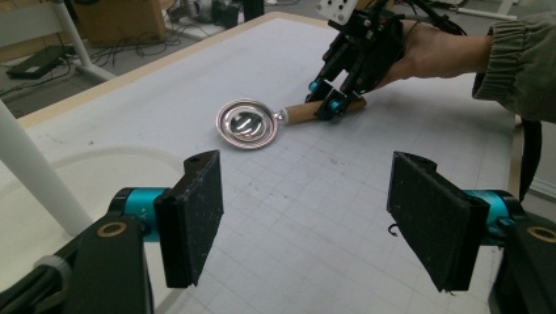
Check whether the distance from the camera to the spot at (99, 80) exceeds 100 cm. Yes.
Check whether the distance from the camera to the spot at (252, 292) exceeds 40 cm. No.
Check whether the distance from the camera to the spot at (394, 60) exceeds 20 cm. Yes.
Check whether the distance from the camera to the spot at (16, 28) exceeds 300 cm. No.
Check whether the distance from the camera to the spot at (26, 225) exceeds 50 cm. No.
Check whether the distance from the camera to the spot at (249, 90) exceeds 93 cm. No.
